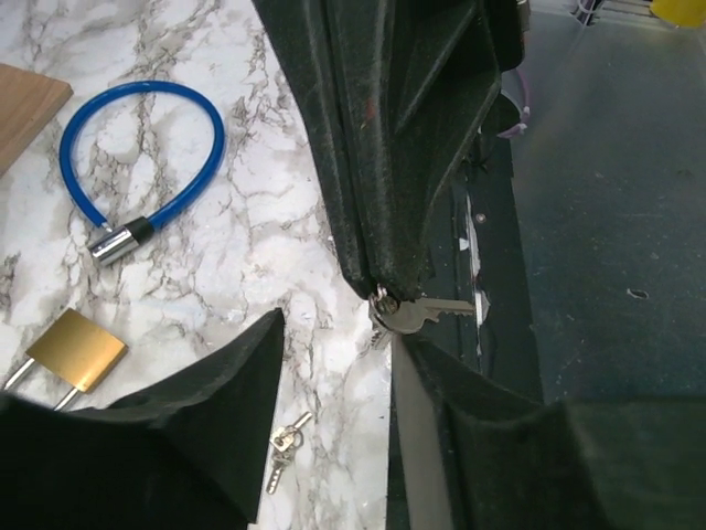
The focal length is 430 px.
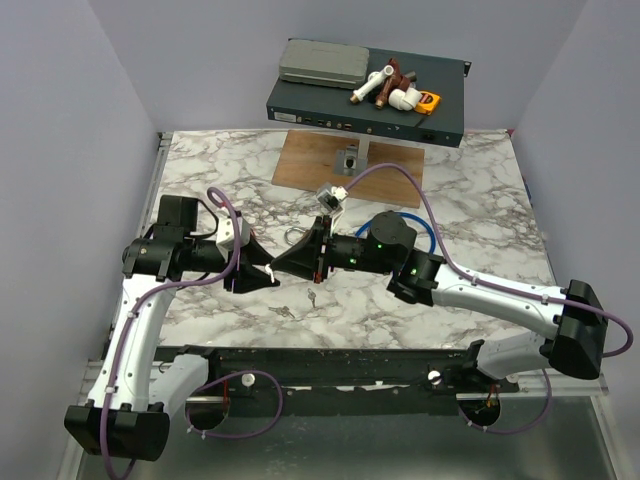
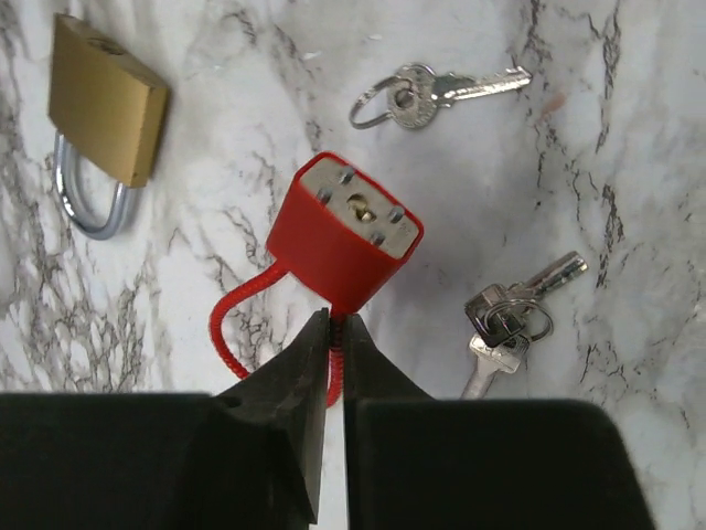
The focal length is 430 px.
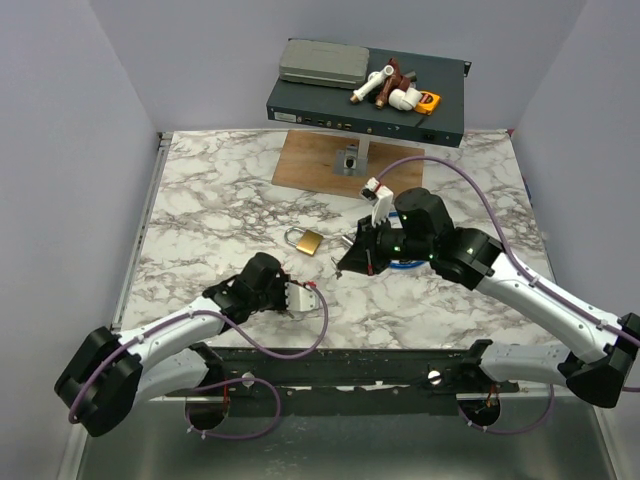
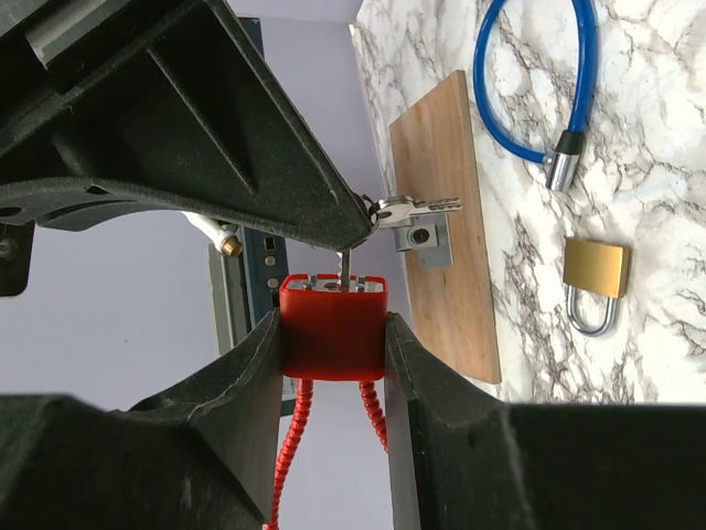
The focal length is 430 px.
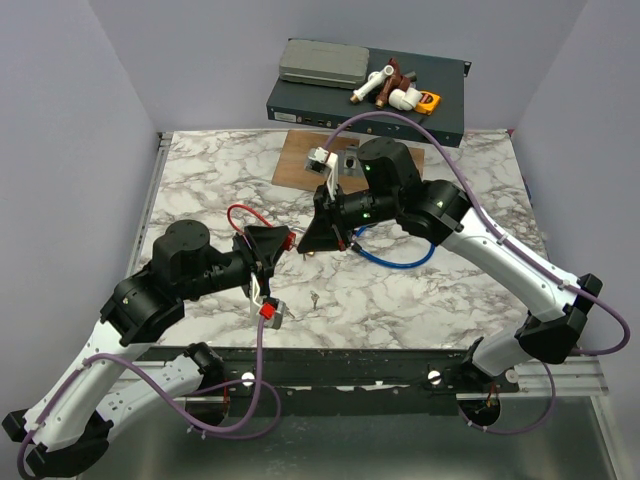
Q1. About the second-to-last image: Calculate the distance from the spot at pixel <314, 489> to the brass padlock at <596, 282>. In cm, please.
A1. Just about 54.8 cm.

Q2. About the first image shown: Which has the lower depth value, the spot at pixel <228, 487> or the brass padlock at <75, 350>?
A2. Looks like the spot at pixel <228, 487>.

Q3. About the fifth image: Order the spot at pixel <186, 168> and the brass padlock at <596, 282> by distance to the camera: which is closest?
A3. The spot at pixel <186, 168>.

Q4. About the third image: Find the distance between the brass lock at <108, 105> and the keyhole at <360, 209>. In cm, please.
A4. approx 15.0 cm

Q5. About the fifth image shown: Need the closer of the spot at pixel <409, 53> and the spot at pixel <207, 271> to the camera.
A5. The spot at pixel <207, 271> is closest.

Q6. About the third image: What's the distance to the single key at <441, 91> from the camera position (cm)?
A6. Estimated at 13.6 cm.

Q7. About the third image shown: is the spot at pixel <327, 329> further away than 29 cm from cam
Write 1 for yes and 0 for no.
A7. 0

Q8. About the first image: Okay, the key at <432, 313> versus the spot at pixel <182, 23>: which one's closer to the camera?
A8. That would be the key at <432, 313>.

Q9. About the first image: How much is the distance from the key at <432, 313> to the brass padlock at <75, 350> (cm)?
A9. Roughly 37.7 cm in a straight line.

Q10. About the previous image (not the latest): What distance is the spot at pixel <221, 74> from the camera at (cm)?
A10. The depth is 12.6 cm.

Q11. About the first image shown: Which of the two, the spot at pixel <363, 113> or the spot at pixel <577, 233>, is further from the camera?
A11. That would be the spot at pixel <577, 233>.

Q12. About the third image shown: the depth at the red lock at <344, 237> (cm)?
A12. Around 10.2 cm.

